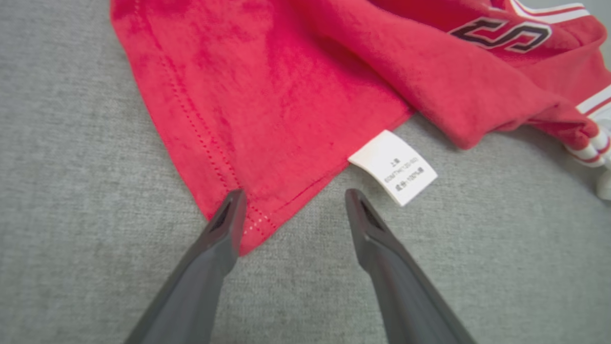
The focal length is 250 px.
Q: Work out how far the spot at (501, 106) is from the camera's viewpoint.
A: 13.0 cm
Q: Which one is more distant from the lens: the spot at (514, 233) or the spot at (69, 116)?
A: The spot at (514, 233)
Q: Could you estimate how much farther the spot at (558, 178) is from the camera than the spot at (545, 277)?
A: 2.7 cm
Q: Estimate how far from the lens the spot at (105, 182) is.
A: 8.9 cm
Q: Compute the norm of the vector from the spot at (558, 178) to the spot at (545, 277).
A: 7.0 cm
